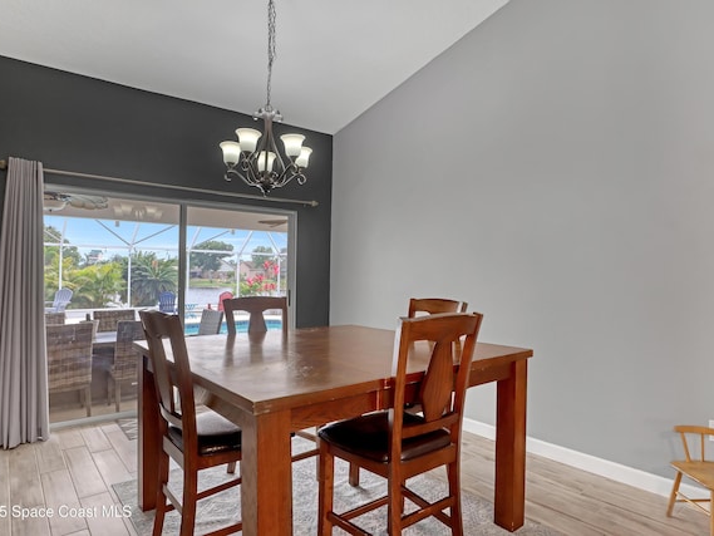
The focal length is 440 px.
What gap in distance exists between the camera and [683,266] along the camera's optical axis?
2409 millimetres

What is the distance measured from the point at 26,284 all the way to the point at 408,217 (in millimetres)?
3079

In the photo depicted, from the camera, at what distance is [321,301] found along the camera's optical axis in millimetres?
4975

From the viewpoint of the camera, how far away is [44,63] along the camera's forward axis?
3.38 meters

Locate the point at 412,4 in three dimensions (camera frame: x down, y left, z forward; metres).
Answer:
(-1.94, -0.41, 3.22)

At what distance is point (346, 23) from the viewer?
132 inches

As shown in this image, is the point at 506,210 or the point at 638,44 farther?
the point at 506,210

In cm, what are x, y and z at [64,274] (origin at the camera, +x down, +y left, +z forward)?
(5, 233, 352)

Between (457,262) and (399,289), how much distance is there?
2.37 feet

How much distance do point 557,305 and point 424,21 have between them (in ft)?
7.83

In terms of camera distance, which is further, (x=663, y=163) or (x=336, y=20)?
(x=336, y=20)

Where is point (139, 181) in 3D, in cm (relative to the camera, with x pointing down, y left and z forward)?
(-74, 186, 378)

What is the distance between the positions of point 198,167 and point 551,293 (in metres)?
3.25

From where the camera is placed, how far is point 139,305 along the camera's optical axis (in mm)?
3872

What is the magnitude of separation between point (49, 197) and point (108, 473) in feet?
7.20

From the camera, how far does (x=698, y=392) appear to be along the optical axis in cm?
235

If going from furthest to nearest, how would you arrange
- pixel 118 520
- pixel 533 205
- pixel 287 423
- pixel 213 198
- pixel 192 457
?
pixel 213 198 > pixel 533 205 > pixel 118 520 > pixel 192 457 > pixel 287 423

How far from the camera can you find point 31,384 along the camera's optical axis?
127 inches

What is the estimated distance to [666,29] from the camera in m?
2.49

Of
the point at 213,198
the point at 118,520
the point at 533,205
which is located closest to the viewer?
the point at 118,520

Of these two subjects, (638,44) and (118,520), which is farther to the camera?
(638,44)

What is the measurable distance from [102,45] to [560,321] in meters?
3.86

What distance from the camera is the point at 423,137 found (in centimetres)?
399
